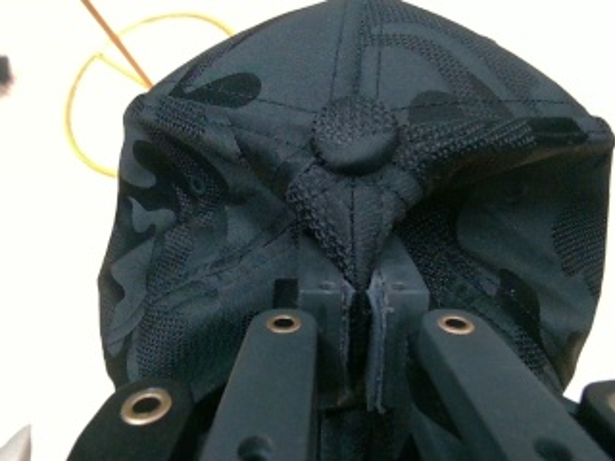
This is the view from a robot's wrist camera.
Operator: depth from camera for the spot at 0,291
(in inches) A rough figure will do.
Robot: Around 12 in
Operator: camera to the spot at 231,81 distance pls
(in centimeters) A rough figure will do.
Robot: Around 11 cm
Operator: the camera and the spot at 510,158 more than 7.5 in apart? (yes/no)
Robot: No
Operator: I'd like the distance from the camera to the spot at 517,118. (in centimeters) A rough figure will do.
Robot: Around 9 cm
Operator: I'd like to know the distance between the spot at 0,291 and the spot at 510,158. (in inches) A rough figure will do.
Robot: Around 14 in
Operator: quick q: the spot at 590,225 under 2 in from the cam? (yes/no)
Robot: No
